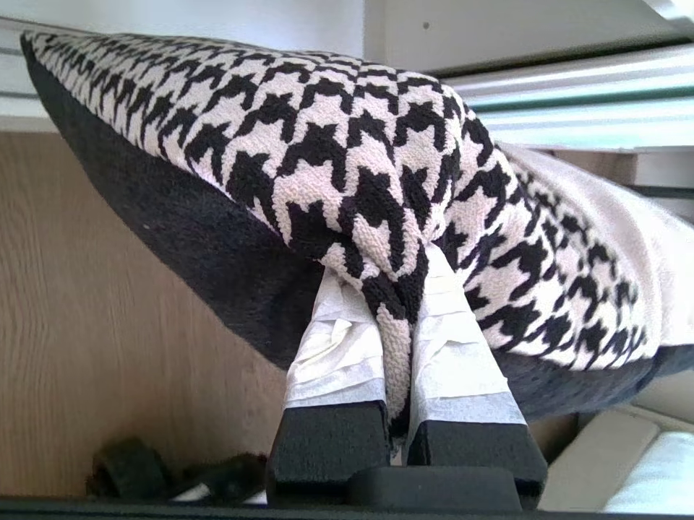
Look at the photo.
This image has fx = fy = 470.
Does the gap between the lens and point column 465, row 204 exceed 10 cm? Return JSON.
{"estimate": true}
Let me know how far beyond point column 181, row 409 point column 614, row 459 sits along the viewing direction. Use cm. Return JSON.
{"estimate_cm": 99.1}
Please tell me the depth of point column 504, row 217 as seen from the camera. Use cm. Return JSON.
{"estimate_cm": 14.9}
